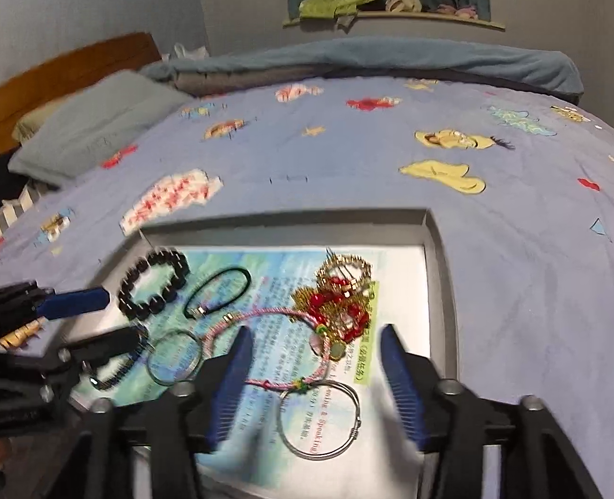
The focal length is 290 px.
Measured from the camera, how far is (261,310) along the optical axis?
0.661 ft

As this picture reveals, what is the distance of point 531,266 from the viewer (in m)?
0.176

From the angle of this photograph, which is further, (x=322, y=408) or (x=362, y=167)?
(x=362, y=167)

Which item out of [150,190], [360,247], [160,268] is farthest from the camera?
[150,190]

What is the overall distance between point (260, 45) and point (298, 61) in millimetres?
1349

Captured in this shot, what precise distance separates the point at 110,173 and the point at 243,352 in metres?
0.650

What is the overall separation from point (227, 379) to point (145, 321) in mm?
173

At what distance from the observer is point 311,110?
2.006 ft

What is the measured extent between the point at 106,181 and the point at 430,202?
2.031ft

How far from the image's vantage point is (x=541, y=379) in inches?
4.45

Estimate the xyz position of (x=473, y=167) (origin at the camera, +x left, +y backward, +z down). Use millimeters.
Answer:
(-203, -307, -104)

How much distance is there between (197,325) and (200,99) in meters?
1.107

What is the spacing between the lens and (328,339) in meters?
0.170

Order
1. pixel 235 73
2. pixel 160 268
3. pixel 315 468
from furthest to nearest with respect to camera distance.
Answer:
pixel 235 73 > pixel 160 268 > pixel 315 468

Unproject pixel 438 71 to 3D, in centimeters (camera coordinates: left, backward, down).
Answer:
(-44.1, -78.3, -61.3)

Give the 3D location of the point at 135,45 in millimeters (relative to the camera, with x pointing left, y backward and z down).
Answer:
(1000, -1154, -1199)

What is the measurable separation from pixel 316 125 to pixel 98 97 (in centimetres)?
91.7

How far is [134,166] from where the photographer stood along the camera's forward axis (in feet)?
1.787

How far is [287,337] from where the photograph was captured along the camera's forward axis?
180 millimetres

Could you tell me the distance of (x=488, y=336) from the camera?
0.477 feet

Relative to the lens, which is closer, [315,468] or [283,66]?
[315,468]

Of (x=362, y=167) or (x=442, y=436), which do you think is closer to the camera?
(x=442, y=436)

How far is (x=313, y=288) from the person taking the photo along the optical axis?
0.206 m
